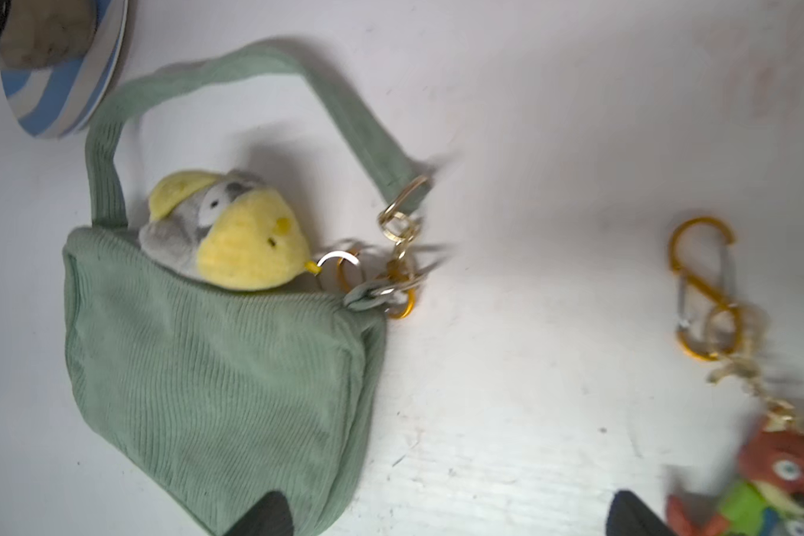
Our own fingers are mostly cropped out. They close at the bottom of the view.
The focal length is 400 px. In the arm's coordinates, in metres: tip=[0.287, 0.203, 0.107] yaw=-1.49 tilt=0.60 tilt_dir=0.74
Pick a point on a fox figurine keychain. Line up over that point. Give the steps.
Fox figurine keychain: at (774, 529)
Going straight down, the gripper lands at: (532, 403)
Error right in the picture ≈ 0.087 m
Error up in the picture ≈ -0.028 m
Picture right, in the arm's axes = (cos(yaw), sin(yaw)) = (cos(-1.49), sin(-1.49)) = (0.081, -0.997)
Picture up, in the arm's axes = (-sin(yaw), cos(yaw)) = (0.997, 0.081)
Move = error right * picture right + error up * picture up = 0.087 * (0.081, -0.997) + (-0.028) * (0.997, 0.081) = (-0.021, -0.089) m
Target = tip + move = (0.287, 0.203) + (-0.021, -0.089) = (0.266, 0.114) m
Length of the move = sqrt((-0.021)^2 + (-0.089)^2) = 0.091 m
Lined up before moving (within 0.02 m)? 0.091 >= 0.02, so no
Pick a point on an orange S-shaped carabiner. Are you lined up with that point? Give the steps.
Orange S-shaped carabiner: at (719, 297)
Going straight down, the gripper lands at: (532, 403)
Error right in the picture ≈ 0.073 m
Error up in the picture ≈ 0.047 m
Picture right, in the arm's axes = (cos(yaw), sin(yaw)) = (cos(-1.49), sin(-1.49)) = (0.081, -0.997)
Picture up, in the arm's axes = (-sin(yaw), cos(yaw)) = (0.997, 0.081)
Move = error right * picture right + error up * picture up = 0.073 * (0.081, -0.997) + 0.047 * (0.997, 0.081) = (0.053, -0.069) m
Target = tip + move = (0.287, 0.203) + (0.053, -0.069) = (0.340, 0.134) m
Length of the move = sqrt(0.053^2 + (-0.069)^2) = 0.087 m
Lined up (within 0.02 m)? 0.087 >= 0.02, so no
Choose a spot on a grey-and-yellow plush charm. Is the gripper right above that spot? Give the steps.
Grey-and-yellow plush charm: at (224, 234)
Going straight down, the gripper lands at: (532, 403)
Error right in the picture ≈ -0.138 m
Error up in the picture ≈ 0.073 m
Picture right, in the arm's axes = (cos(yaw), sin(yaw)) = (cos(-1.49), sin(-1.49)) = (0.081, -0.997)
Picture up, in the arm's axes = (-sin(yaw), cos(yaw)) = (0.997, 0.081)
Move = error right * picture right + error up * picture up = -0.138 * (0.081, -0.997) + 0.073 * (0.997, 0.081) = (0.062, 0.143) m
Target = tip + move = (0.287, 0.203) + (0.062, 0.143) = (0.349, 0.346) m
Length of the move = sqrt(0.062^2 + 0.143^2) = 0.156 m
Lined up (within 0.02 m)? 0.156 >= 0.02, so no
